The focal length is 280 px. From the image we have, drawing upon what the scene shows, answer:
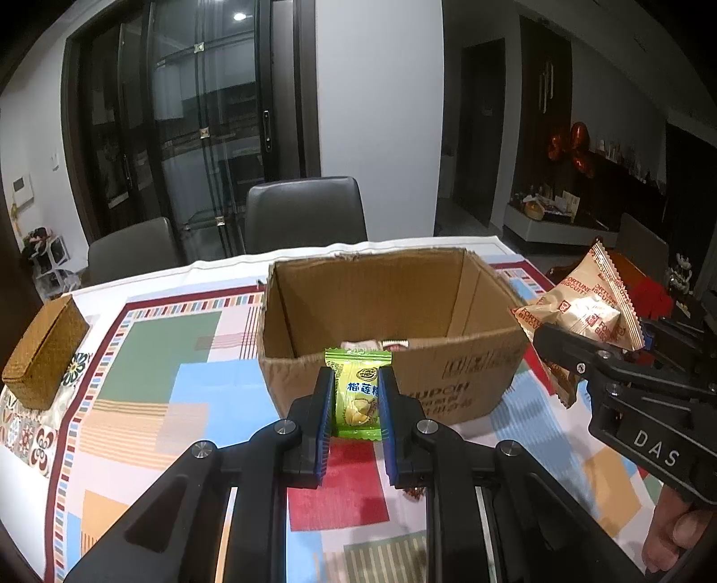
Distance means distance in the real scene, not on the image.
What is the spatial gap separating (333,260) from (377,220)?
1153mm

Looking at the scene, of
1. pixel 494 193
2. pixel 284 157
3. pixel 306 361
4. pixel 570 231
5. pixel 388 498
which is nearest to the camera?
pixel 306 361

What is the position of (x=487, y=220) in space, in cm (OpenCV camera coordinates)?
(141.4, -89.4, 260.1)

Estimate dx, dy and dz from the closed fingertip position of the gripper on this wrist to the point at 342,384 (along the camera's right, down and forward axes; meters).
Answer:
(-0.005, -0.001, -0.017)

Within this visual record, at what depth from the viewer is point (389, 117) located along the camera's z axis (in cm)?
104.7

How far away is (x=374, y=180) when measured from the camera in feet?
4.06

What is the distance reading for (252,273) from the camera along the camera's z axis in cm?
56.4

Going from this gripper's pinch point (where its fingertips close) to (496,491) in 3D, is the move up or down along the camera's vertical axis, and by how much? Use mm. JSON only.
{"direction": "down", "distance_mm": 19}

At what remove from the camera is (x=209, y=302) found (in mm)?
486

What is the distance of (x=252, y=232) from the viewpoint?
0.82 meters

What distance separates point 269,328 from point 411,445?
176 millimetres

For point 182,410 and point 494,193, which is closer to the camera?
point 182,410

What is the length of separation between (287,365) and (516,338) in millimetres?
179

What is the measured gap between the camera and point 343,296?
1.064 ft

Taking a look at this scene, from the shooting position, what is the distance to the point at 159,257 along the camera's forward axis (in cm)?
64.3

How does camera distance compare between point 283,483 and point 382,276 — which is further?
point 382,276

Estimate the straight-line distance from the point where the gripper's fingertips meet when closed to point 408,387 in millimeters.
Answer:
97

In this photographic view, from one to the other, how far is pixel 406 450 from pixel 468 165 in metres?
3.47

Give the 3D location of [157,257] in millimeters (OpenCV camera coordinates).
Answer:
(-570, -137, 642)

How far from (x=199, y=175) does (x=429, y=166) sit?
1.20 metres

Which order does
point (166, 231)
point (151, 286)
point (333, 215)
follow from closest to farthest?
1. point (151, 286)
2. point (166, 231)
3. point (333, 215)

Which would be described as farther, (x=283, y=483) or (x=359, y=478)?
(x=359, y=478)

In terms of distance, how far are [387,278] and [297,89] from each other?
1183 mm

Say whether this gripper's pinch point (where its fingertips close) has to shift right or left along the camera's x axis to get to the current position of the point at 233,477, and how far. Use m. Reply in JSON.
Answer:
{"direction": "left", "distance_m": 0.036}

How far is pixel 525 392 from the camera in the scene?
1.019ft

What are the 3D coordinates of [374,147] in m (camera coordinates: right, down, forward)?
(0.093, -0.732, 1.136)

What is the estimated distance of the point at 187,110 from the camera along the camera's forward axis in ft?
3.08
